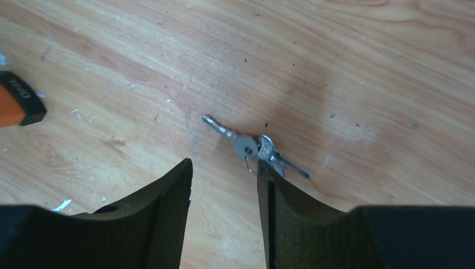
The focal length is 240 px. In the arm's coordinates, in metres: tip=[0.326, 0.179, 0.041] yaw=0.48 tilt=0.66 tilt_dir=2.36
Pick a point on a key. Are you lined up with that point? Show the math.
Key: pixel (245, 144)
Where the gripper would land if lowered straight down: (233, 154)
Gap right in the picture: about 0.009 m
Gap up in the picture: about 0.009 m
Picture right, in the arm's axes = (cos(yaw), sin(yaw)) = (cos(0.48), sin(0.48)) = (0.887, 0.462)
Picture up, in the arm's axes = (-sin(yaw), cos(yaw)) = (-0.462, 0.887)
Move = gap right * picture right + gap up * picture up = 0.009 * (0.887, 0.462) + 0.009 * (-0.462, 0.887) = (0.004, 0.012) m
Target = tip + move = (0.326, 0.179) + (0.004, 0.012) = (0.330, 0.191) m
Length of the move = sqrt(0.004^2 + 0.012^2) = 0.013 m
Lined up (within 0.02 m)? 0.013 < 0.02, so yes
